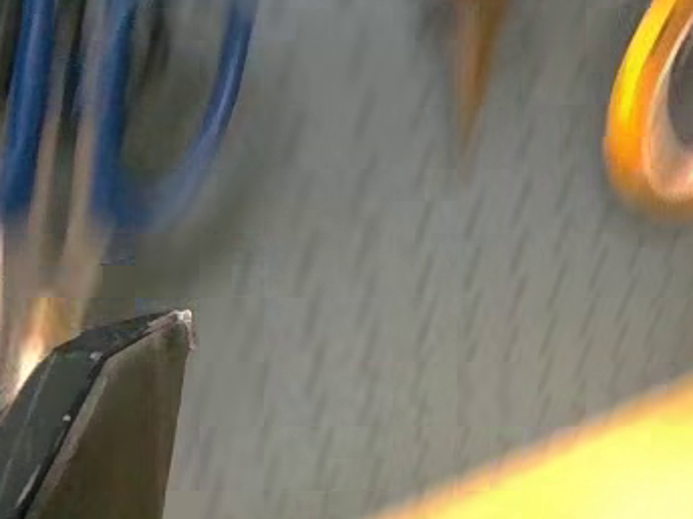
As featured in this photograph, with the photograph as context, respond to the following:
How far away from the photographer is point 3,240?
0.21 metres

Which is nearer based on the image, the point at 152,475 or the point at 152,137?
the point at 152,475

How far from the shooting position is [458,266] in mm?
324

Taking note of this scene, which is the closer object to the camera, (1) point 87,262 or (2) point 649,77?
(1) point 87,262

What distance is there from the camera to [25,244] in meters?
0.21

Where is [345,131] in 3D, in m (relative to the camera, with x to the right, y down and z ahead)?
(0.000, -0.043, 0.270)

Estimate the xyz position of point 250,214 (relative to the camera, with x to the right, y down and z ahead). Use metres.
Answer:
(-0.032, -0.015, 0.268)

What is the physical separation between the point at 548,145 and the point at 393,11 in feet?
0.31

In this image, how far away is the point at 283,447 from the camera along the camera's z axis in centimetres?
32.5

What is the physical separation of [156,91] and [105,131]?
0.130 feet

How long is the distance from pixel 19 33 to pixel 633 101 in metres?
0.22

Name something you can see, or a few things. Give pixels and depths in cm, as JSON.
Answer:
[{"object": "yellow tape roll", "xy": [691, 95], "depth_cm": 34.0}]

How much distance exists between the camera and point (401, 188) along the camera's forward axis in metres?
0.29

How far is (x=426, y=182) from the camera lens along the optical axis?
0.971ft

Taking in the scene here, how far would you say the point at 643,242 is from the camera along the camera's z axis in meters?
0.37

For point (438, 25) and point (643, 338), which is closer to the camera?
point (438, 25)

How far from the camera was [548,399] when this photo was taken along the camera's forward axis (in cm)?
39.3

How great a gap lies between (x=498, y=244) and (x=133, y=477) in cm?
26.0
